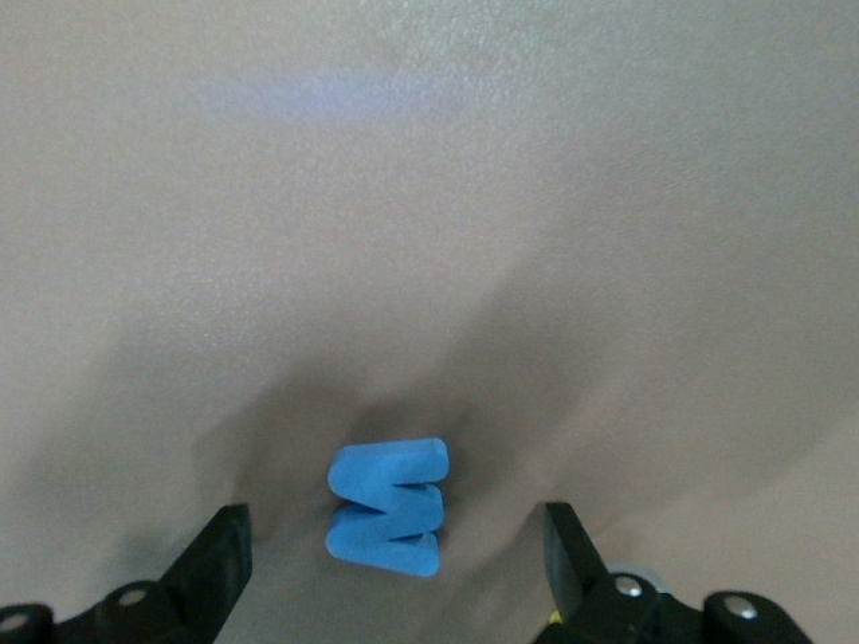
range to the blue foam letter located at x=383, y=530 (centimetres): 13.8
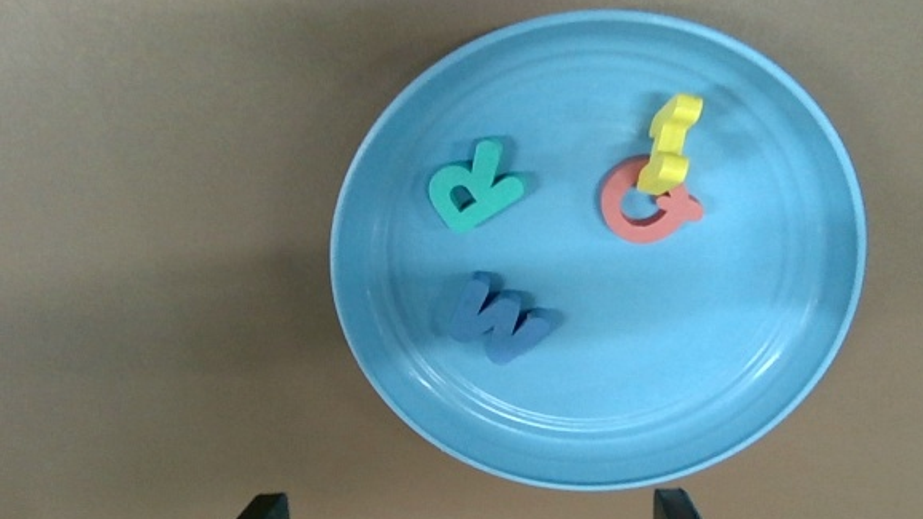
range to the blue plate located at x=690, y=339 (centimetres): 25.9
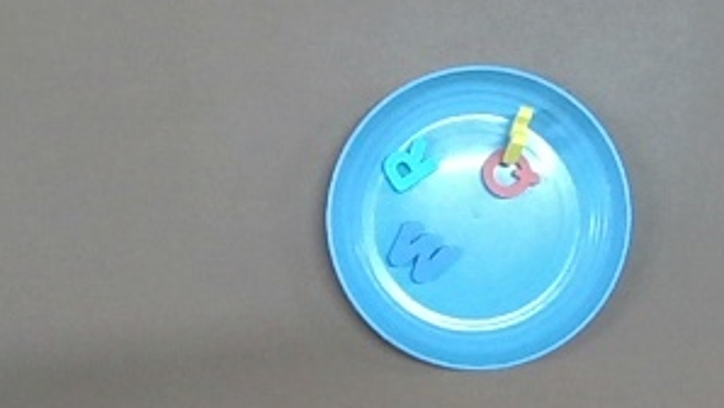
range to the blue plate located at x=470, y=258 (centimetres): 63.0
